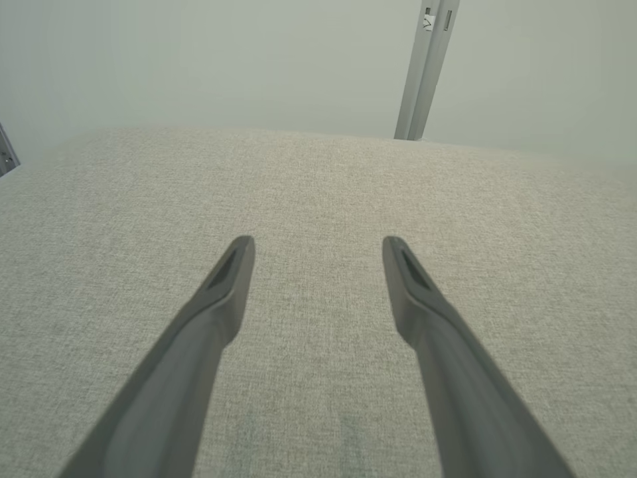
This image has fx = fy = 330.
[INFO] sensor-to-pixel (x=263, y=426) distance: 0.156 m
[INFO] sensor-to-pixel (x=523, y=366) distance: 0.184 m
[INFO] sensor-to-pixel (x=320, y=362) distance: 0.179 m
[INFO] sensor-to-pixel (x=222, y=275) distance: 0.091 m
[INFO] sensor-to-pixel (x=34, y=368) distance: 0.165 m
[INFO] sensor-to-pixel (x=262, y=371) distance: 0.174 m
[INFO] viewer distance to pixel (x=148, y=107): 0.712 m
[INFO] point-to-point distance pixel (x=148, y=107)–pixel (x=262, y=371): 0.748 m
